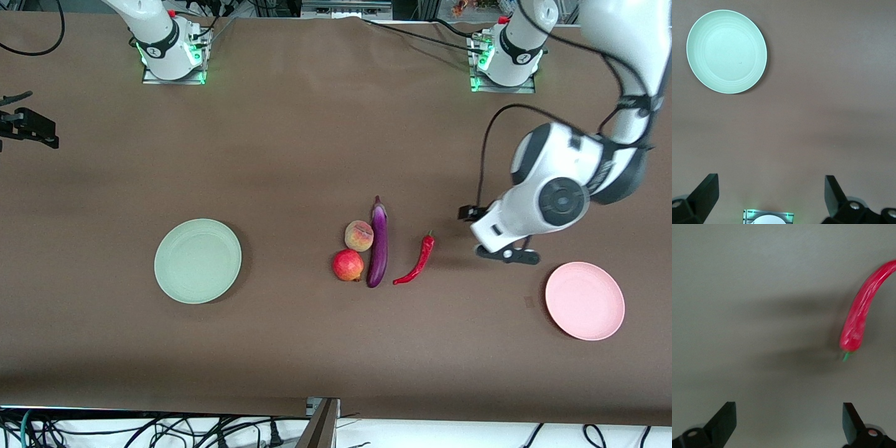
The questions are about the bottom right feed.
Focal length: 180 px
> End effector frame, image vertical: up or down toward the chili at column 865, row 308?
up
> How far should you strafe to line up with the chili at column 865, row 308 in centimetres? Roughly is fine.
right: 10 cm
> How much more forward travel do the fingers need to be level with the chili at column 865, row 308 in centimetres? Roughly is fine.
10 cm
